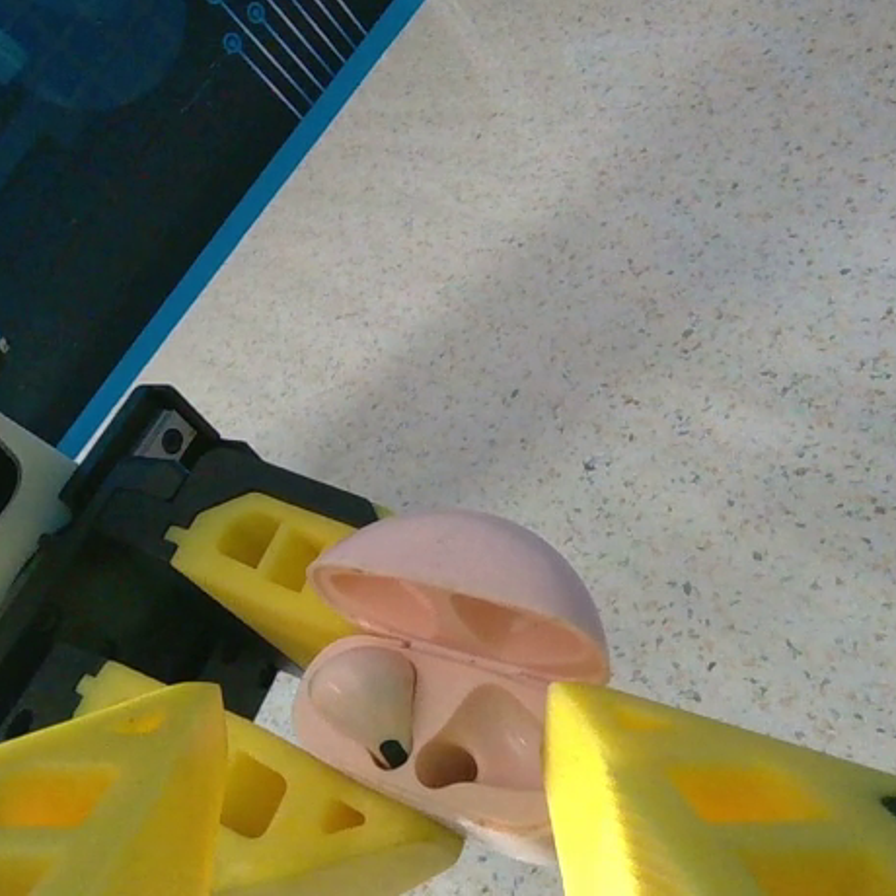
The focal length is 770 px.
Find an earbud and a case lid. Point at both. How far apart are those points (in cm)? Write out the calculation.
Earbud: at (361, 690), depth ≈ 11.0 cm
Case lid: at (466, 583), depth ≈ 9.9 cm
Difference in the image plane ≈ 2.2 cm
Depth difference = 11.0 - 9.9 = 1.1 cm
Straight-line distance = √(difference in the image plane² + depth difference²) = √(2.2² + 1.1²) = 2.5 cm
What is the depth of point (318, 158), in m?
0.678
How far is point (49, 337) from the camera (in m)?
0.714
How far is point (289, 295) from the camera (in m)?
0.582
